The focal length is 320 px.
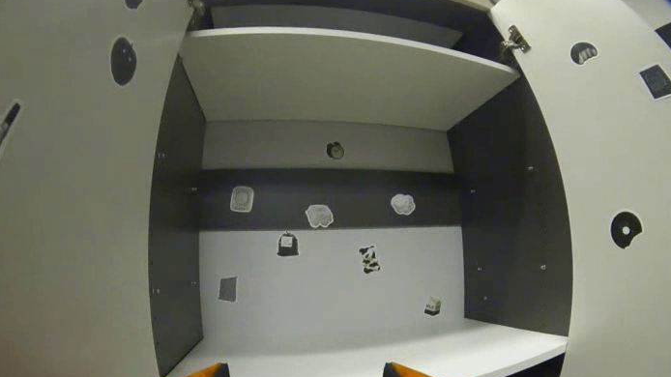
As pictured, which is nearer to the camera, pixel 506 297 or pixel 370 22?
pixel 506 297

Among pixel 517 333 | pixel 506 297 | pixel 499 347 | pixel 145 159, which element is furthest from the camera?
pixel 506 297

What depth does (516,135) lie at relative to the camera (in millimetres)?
410

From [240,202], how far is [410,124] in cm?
36.3

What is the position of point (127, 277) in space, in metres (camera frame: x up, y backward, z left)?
(-0.064, -0.165, 0.140)

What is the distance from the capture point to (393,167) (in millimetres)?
568

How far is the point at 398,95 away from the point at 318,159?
7.42 inches

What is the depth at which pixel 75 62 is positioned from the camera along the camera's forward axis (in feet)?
0.34

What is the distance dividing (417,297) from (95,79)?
56.5cm

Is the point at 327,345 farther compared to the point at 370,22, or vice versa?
the point at 370,22

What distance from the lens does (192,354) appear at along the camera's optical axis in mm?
332

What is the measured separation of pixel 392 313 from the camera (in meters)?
0.50

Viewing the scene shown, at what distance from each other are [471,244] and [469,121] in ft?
0.85

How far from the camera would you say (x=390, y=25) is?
50.2 centimetres

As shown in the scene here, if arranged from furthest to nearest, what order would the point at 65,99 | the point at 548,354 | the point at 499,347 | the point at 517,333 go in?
1. the point at 517,333
2. the point at 499,347
3. the point at 548,354
4. the point at 65,99

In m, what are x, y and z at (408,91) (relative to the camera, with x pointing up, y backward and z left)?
(0.181, -0.472, -0.119)

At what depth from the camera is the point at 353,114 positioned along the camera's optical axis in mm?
550

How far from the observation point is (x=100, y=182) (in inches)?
5.60

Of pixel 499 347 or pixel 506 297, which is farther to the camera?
pixel 506 297

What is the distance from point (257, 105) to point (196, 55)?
0.538 feet

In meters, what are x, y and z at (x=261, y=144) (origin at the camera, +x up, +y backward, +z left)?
(0.091, -0.534, 0.129)

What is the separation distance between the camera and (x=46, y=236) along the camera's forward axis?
8.9cm

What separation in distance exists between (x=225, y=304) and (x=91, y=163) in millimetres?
404
